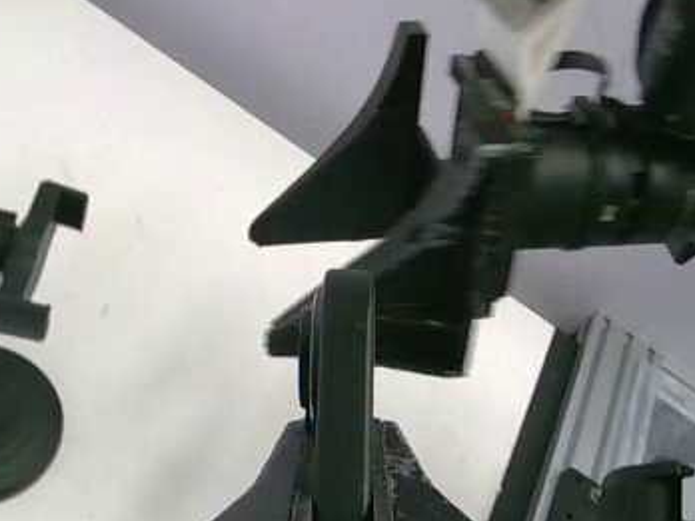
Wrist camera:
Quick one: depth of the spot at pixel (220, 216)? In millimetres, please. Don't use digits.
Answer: Six hundred ninety-seven millimetres
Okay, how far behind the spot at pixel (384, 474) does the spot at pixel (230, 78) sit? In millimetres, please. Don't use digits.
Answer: Seven hundred thirty-seven millimetres
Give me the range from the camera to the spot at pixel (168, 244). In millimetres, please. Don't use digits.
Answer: Six hundred fifty-five millimetres
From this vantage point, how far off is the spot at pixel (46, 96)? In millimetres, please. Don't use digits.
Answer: Six hundred ninety-five millimetres
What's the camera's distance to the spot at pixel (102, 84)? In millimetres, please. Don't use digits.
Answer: Seven hundred thirty-two millimetres
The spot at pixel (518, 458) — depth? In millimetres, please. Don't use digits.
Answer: Six hundred seventy-nine millimetres
